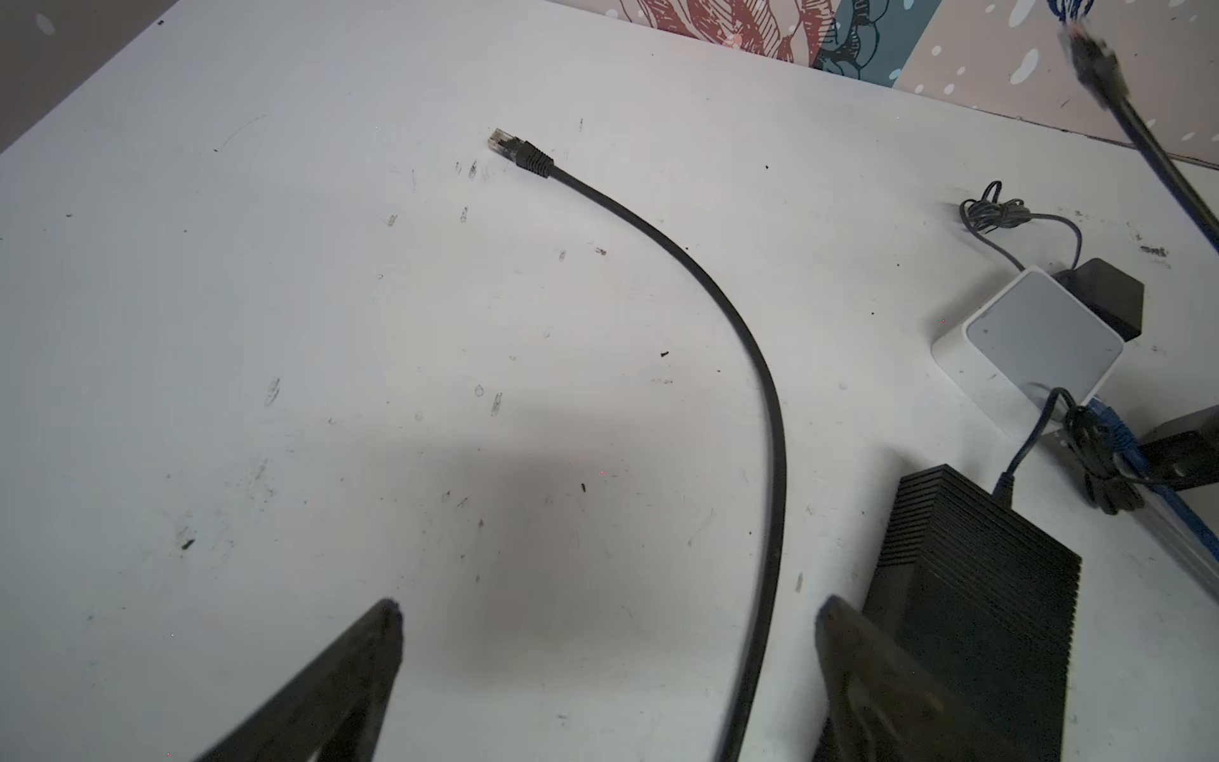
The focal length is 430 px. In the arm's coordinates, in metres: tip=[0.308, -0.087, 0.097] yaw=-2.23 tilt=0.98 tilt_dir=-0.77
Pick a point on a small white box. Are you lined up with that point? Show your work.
Small white box: pixel (1035, 342)
Where the gripper would land, going straight down: (566, 622)
Error right in the image: about 0.266 m
Error up in the image: about 0.133 m
Image right, in the arm's axes = (cos(yaw), sin(yaw)) = (cos(-2.23), sin(-2.23)) = (-0.612, -0.790)
Image up, in the arm's axes = (-sin(yaw), cos(yaw)) = (0.790, -0.612)
Move = error right * image right + error up * image up = 0.266 * (-0.612, -0.790) + 0.133 * (0.790, -0.612) = (-0.058, -0.292) m
New position = tip + move = (0.308, -0.087) + (-0.058, -0.292) = (0.250, -0.379) m
Length of the move = sqrt((-0.058)^2 + (-0.292)^2) = 0.298 m
Lined up (within 0.02 m)? 0.298 >= 0.02, so no
